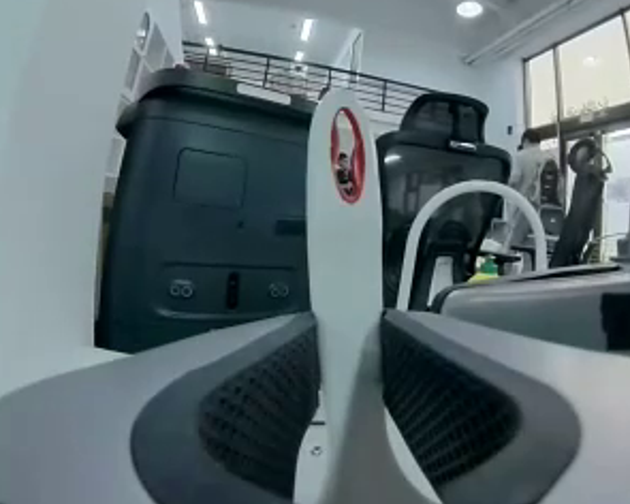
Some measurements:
In camera coordinates, the spot at x=114, y=282 has a depth of 67 cm.
The range from the camera to the spot at x=101, y=58 is 36 cm.
The distance between the lens and the spot at x=272, y=349 is 9 cm.
Looking through the camera, the spot at x=428, y=71 is about 524 cm away.
In camera coordinates, the spot at x=470, y=16 has a depth of 435 cm.
Between the spot at x=304, y=186 and the spot at x=344, y=295, the nearer to the camera turns out to be the spot at x=344, y=295.
distance from the spot at x=344, y=295 to the spot at x=304, y=186 is roughly 70 cm
